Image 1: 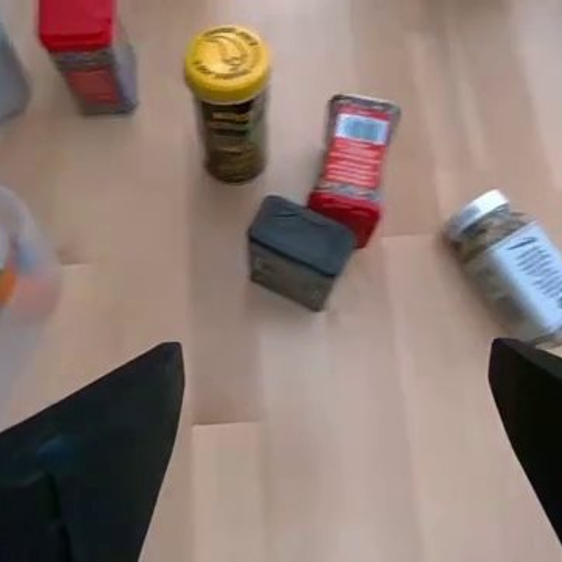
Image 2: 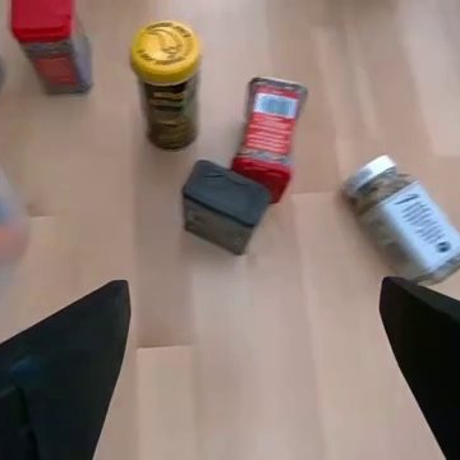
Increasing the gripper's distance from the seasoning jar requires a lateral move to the left.
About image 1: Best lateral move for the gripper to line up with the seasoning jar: right.
